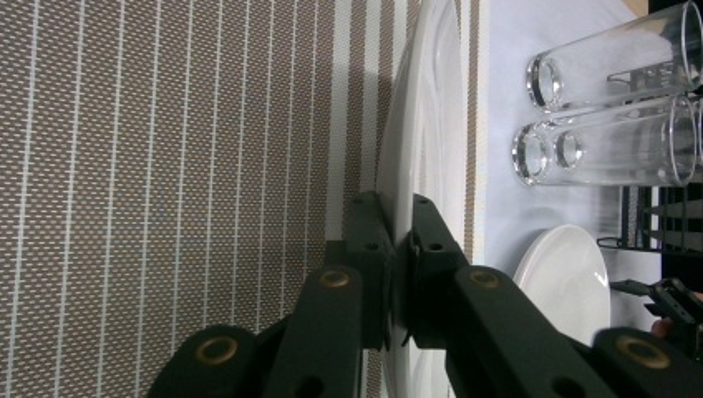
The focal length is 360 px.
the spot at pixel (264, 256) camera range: 180 mm
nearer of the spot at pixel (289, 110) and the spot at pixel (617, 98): the spot at pixel (289, 110)
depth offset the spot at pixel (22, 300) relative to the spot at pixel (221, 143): -41 mm
